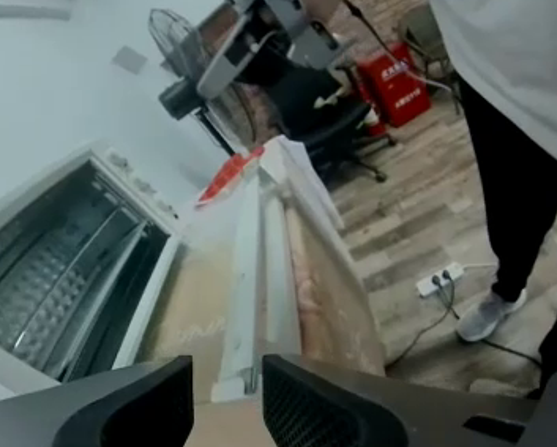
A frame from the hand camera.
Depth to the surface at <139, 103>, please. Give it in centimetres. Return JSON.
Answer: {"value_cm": 128.0}
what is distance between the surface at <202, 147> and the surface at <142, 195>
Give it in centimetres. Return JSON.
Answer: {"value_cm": 147.6}
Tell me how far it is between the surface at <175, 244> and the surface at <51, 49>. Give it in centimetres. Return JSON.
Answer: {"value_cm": 138.8}
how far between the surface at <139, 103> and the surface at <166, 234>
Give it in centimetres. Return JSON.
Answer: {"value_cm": 134.0}
